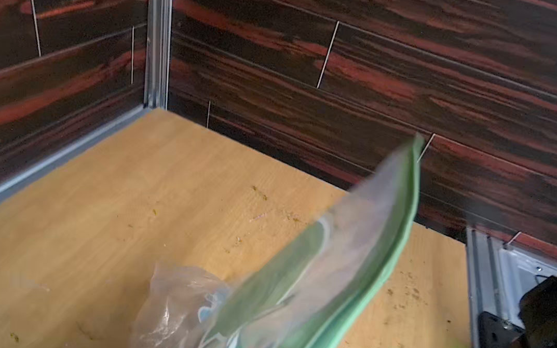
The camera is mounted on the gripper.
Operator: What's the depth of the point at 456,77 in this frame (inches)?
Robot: Somewhere near 25.1 inches.
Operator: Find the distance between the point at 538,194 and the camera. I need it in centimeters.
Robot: I'd say 67.6 centimeters.
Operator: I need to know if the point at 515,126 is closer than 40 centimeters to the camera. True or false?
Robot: false
